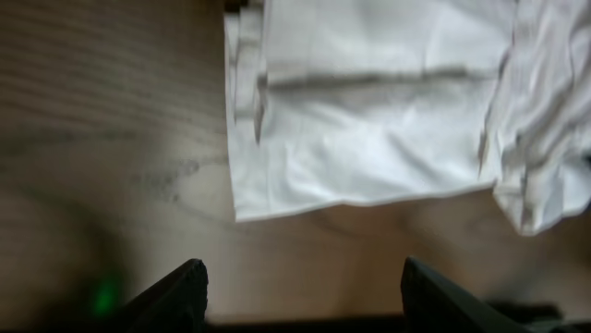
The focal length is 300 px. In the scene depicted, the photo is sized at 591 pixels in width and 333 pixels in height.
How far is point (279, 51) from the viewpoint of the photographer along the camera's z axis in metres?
0.15

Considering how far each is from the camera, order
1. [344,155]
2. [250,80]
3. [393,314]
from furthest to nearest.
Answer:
[393,314], [344,155], [250,80]

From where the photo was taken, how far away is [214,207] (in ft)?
0.71

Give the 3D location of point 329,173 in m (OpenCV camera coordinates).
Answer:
(0.022, 0.004, 0.209)

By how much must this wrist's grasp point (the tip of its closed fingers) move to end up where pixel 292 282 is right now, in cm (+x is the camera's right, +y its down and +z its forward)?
(-0.5, 7.7, 19.3)

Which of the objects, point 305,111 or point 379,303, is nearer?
point 305,111

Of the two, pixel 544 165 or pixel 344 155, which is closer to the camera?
pixel 344 155

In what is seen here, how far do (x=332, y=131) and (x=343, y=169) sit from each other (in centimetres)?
3.7

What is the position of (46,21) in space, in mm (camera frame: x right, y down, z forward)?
(-113, -65, 134)

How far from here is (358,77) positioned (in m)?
0.17

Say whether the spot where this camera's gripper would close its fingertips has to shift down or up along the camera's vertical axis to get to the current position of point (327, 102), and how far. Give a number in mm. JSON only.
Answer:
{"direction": "up", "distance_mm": 70}

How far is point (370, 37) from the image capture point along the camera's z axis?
6.16 inches

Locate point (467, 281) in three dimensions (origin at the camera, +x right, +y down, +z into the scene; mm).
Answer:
(220, 148, 386)

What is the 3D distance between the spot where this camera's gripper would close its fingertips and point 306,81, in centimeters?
10.3

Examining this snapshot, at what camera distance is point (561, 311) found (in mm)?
546

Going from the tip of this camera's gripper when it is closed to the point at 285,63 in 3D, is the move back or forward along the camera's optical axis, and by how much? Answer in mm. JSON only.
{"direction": "forward", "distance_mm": 56}

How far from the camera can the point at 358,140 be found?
0.653 feet

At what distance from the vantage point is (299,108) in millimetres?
166

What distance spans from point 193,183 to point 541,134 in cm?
26.0

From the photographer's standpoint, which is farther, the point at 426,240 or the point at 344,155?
the point at 426,240

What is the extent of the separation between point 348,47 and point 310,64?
0.85 inches

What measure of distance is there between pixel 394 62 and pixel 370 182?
3.56 inches

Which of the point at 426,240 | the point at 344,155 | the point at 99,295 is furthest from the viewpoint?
the point at 426,240

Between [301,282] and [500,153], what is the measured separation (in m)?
0.21

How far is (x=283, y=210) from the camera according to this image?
22.2 centimetres

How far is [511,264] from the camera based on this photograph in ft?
1.28

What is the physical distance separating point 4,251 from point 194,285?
0.19m
